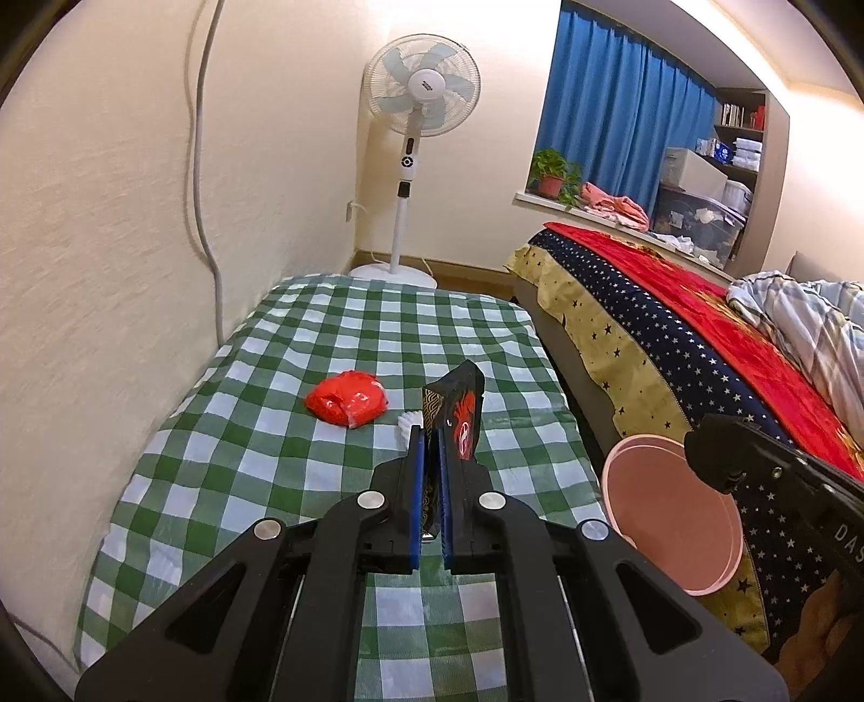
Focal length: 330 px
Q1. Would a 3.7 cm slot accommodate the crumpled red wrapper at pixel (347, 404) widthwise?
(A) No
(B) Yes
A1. A

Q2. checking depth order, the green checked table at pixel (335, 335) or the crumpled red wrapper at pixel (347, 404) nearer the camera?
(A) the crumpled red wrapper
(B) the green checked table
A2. A

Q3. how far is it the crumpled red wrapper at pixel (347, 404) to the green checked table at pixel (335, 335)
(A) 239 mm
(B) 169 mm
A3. B

